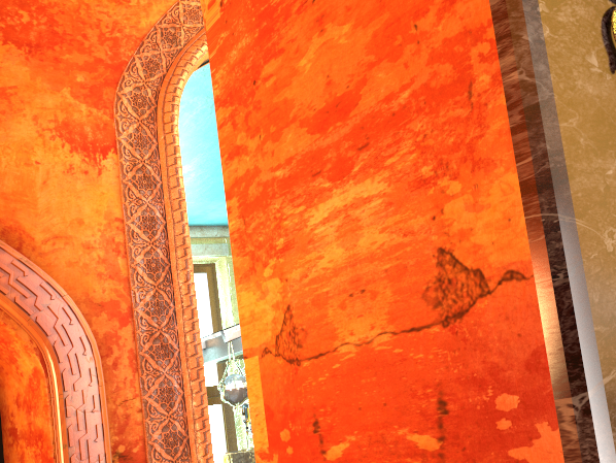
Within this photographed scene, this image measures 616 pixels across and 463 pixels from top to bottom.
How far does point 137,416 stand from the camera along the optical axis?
13.9 feet

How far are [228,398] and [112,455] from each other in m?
5.46

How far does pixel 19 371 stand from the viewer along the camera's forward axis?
434 centimetres

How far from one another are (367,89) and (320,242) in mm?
353

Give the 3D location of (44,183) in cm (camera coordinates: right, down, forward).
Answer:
(-116, -21, 430)

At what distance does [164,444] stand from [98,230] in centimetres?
104

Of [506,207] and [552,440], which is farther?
[506,207]

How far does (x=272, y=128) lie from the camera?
2.10m

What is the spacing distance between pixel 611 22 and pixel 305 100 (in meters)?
0.71

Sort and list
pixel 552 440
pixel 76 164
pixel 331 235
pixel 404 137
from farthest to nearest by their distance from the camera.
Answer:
pixel 76 164, pixel 331 235, pixel 404 137, pixel 552 440

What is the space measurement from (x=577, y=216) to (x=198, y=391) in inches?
125

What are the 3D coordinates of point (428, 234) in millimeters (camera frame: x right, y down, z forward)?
(217, 5, 1591)

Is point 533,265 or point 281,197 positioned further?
point 281,197

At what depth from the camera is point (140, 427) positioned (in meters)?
4.22

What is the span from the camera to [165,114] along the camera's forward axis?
459cm

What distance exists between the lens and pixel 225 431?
1280 centimetres

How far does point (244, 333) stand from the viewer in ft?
7.35

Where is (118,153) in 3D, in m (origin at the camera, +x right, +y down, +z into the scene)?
(-0.88, -0.37, 4.49)

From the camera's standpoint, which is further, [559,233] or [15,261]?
[15,261]

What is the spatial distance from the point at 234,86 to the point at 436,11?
810 millimetres

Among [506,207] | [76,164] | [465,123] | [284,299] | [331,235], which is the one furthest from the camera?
[76,164]

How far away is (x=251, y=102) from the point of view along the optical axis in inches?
86.3

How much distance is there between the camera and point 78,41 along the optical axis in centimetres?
454
